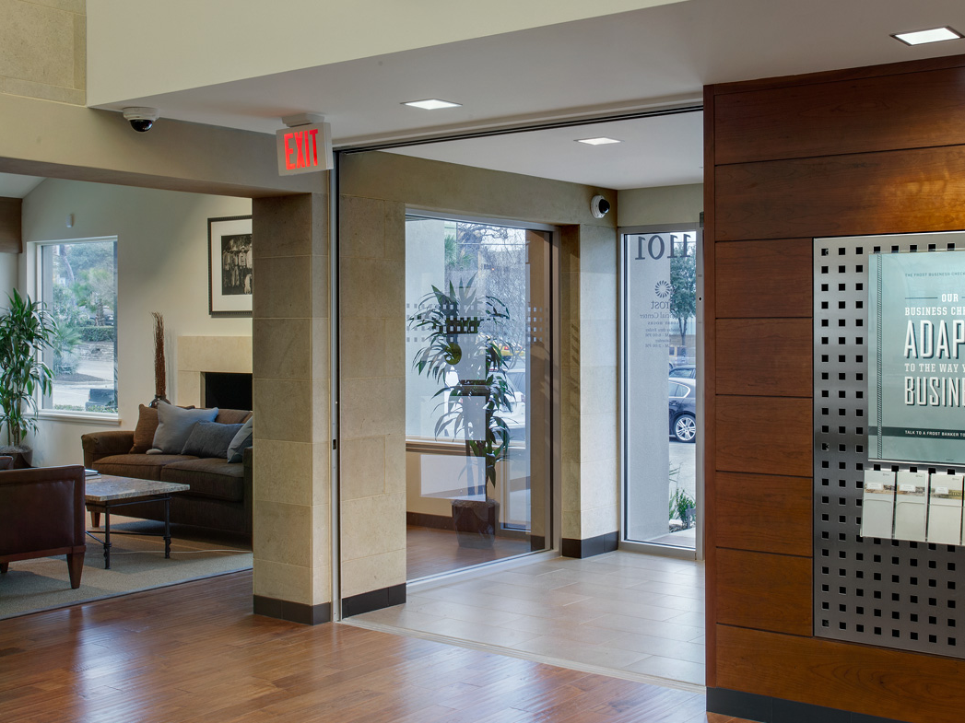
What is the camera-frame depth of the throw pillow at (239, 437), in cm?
782.0
